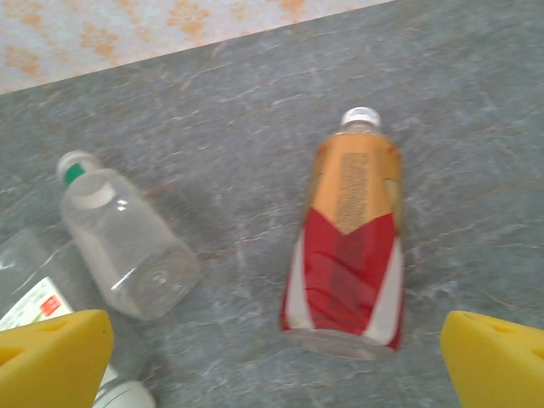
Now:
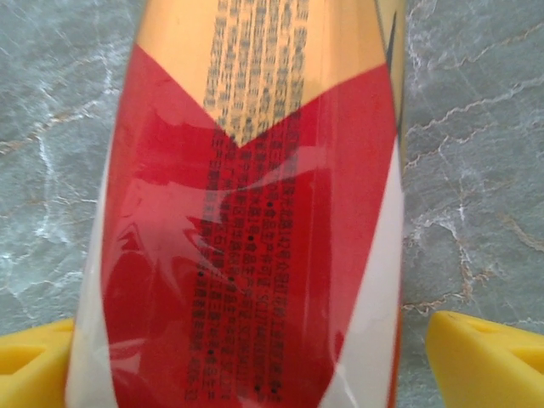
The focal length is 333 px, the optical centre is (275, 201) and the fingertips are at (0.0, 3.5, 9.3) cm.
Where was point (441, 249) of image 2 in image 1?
[445, 302]
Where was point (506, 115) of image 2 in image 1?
[471, 236]
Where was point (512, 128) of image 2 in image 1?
[475, 242]
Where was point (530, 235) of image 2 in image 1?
[494, 295]
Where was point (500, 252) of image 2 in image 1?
[478, 304]
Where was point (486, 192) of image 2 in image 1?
[466, 273]
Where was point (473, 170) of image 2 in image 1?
[457, 262]
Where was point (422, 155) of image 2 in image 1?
[429, 255]
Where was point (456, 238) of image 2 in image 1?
[452, 296]
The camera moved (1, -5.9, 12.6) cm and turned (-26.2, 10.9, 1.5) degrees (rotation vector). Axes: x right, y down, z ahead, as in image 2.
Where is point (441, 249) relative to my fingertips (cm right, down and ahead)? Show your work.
In image 1: (445, 302)
Lens distortion: small
Corrected for the turn = (445, 302) rotated by (26.2, -10.9, -1.5) degrees = (368, 141)
Shift in y = 141 - 249 = -108 px
Pixels from centre = 141 - 201 = -60 px
Depth = (focal length * move down - pixels from centre * move ahead) / shift = (333 * (-5.9) - (-60) * 12.6) / (-108) = (-1964.7 - (-756)) / (-108) = -1208.7 / (-108) = 11.2 cm
Right of the camera = (x - centre x) * depth / focal length = (441 - 275) * 11.2 / 333 = 5.6 cm
Down from the camera = (y - centre y) * depth / focal length = (249 - 201) * 11.2 / 333 = 1.6 cm
Offset = (right, down, depth) - fingertips = (5.6, 1.6, 11.2) - (0.0, 3.5, 9.3) = (5.6, -1.9, 1.9) cm
Between the fingers? no
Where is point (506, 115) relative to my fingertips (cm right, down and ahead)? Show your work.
In image 1: (471, 236)
Lens distortion: small
Corrected for the turn = (471, 236) rotated by (26.2, -10.9, -1.5) degrees = (400, 78)
Shift in x = 400 - 506 = -106 px
Pixels from centre = 400 - 275 = 125 px
Depth = (focal length * move right - pixels from centre * move ahead) / shift = (333 * 1 - 125 * 12.6) / (-106) = (333 - 1575) / (-106) = -1242 / (-106) = 11.7 cm
Right of the camera = (x - centre x) * depth / focal length = (506 - 275) * 11.7 / 333 = 8.1 cm
Down from the camera = (y - centre y) * depth / focal length = (115 - 201) * 11.7 / 333 = -3.0 cm
Offset = (right, down, depth) - fingertips = (8.1, -3.0, 11.7) - (0.0, 3.5, 9.3) = (8.1, -6.5, 2.4) cm
Between the fingers? no
